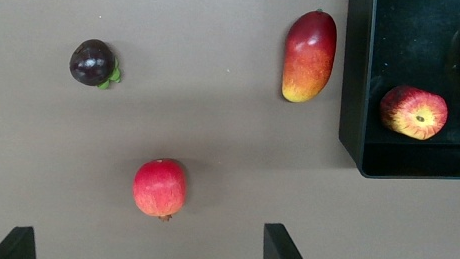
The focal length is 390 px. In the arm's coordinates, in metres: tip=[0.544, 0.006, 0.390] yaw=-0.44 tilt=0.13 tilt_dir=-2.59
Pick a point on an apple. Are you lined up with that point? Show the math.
Apple: at (414, 112)
Where the gripper would land: (189, 75)
Offset right in the image ≈ 0.285 m
Offset up in the image ≈ -0.038 m
Image right, in the arm's axes = (cos(yaw), sin(yaw)) = (cos(-0.44), sin(-0.44)) = (0.905, -0.426)
Image up, in the arm's axes = (-sin(yaw), cos(yaw)) = (0.426, 0.905)
Move = offset right × image right + offset up × image up = 0.285 × (0.905, -0.426) + (-0.038) × (0.426, 0.905) = (0.242, -0.156) m
Target = tip + move = (0.544, 0.006) + (0.242, -0.156) = (0.786, -0.150) m
Length of the move = √(0.242² + (-0.156)²) = 0.288 m
Lined up (within 0.02 m)? 0.288 ≥ 0.02, so no
